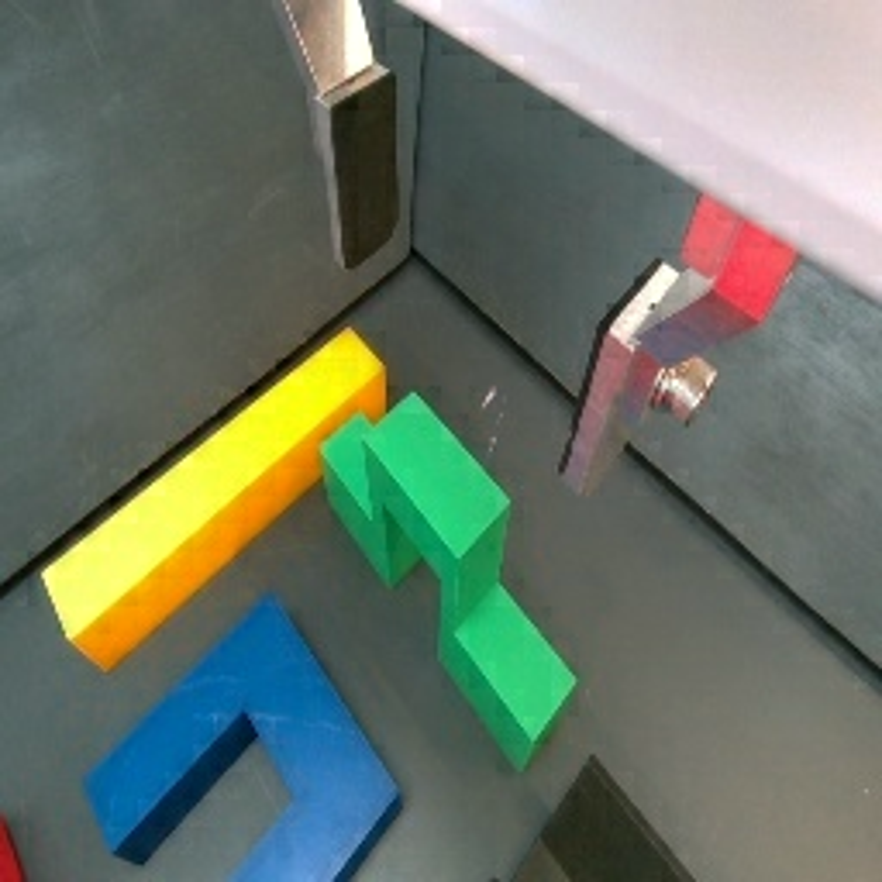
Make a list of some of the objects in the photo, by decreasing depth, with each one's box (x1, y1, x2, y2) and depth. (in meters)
yellow rectangular block: [41, 331, 386, 672]; 0.276 m
blue angular block: [86, 596, 400, 882]; 0.256 m
dark gray block: [513, 758, 693, 882]; 0.231 m
green block: [320, 396, 575, 768]; 0.224 m

